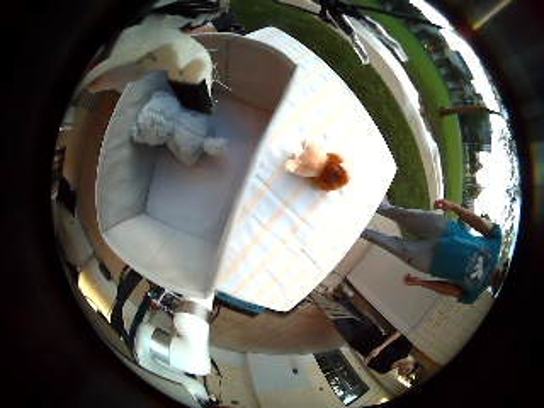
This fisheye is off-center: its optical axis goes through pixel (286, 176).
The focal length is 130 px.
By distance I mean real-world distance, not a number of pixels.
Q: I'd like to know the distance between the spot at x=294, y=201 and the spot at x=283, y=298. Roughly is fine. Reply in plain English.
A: It comes to 33 cm.
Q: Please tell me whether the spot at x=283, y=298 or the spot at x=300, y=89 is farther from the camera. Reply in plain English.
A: The spot at x=283, y=298 is further away.
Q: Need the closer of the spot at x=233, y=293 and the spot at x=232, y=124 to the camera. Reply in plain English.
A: The spot at x=232, y=124, I think.
